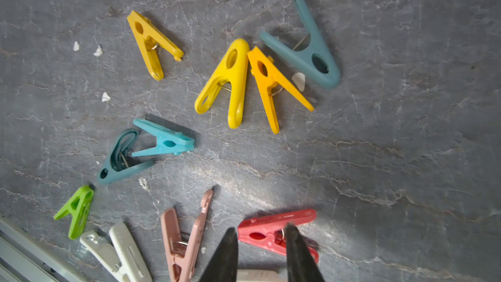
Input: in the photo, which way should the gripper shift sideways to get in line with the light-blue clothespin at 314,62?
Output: Right
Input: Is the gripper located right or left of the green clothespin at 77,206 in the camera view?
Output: Right
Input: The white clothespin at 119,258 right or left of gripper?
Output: Left
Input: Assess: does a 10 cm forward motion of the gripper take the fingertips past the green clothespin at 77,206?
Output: Yes
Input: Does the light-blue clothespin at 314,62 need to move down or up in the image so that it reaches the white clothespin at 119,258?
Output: Down
